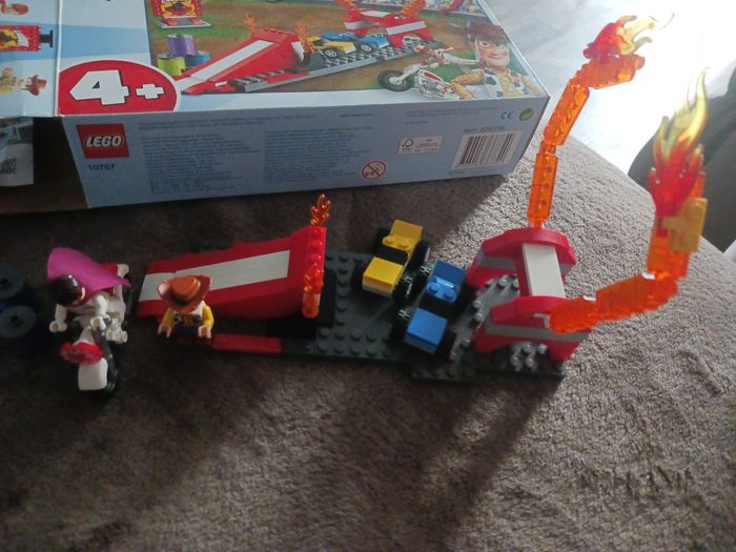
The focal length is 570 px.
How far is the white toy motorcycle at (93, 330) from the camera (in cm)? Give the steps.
Edge pixels: (89, 257), (83, 391)
Real span ~ 5.8 cm
Apparent span = sqrt((89 - 83)**2 + (391 - 257)**2) = 134 px
Distance from the camera = focal length * real span / apparent span = 570 * 5.8 / 134 = 24.7 cm
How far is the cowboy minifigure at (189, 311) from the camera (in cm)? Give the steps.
Edge pixels: (186, 275), (185, 336)
Real span ~ 2.7 cm
Apparent span = sqrt((186 - 185)**2 + (336 - 275)**2) = 61 px
Distance from the camera = focal length * real span / apparent span = 570 * 2.7 / 61 = 25.2 cm
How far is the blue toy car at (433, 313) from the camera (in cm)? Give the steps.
Edge pixels: (451, 263), (418, 350)
Real span ~ 4.7 cm
Apparent span = sqrt((451 - 418)**2 + (350 - 263)**2) = 93 px
Distance from the camera = focal length * real span / apparent span = 570 * 4.7 / 93 = 28.8 cm
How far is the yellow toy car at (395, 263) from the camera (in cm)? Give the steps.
Edge pixels: (408, 222), (374, 293)
Real span ~ 4.3 cm
Apparent span = sqrt((408 - 374)**2 + (293 - 222)**2) = 79 px
Distance from the camera = focal length * real span / apparent span = 570 * 4.3 / 79 = 31.0 cm
